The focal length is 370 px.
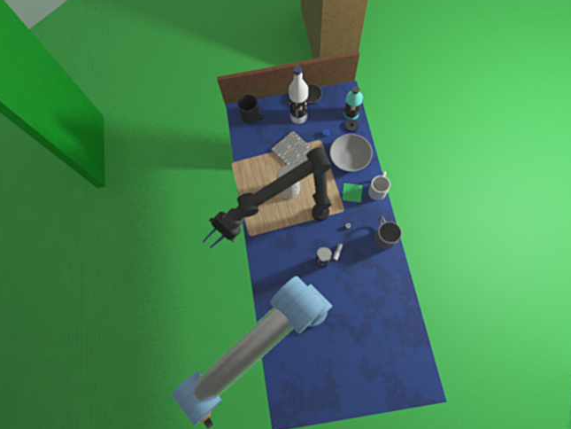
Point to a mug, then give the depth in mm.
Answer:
(248, 105), 1720 mm

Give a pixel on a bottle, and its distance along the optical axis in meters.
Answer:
(298, 97), 1.534 meters

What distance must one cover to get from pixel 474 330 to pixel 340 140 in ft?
4.448

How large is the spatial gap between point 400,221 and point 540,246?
81.9cm

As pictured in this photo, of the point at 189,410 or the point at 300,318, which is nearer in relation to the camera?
the point at 300,318

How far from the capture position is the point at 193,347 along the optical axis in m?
2.120

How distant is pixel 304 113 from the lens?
65.13 inches

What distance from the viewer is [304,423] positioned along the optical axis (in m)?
1.282

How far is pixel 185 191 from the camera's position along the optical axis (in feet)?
8.090

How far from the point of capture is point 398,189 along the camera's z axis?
2397mm

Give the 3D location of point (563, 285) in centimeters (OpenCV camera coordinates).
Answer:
(159.5, 41.0, 214.4)

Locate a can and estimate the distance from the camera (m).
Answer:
(323,257), 1.348 m

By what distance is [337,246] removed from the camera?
1.481 meters

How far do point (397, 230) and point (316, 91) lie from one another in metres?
0.748

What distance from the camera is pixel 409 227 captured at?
7.569 feet

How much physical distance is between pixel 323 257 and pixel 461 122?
1761 mm

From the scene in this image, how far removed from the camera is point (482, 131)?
8.233 ft

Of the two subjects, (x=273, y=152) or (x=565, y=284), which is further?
(x=565, y=284)

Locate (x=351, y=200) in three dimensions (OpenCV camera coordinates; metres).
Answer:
(0.277, -0.057, 1.559)

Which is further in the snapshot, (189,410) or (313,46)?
(313,46)
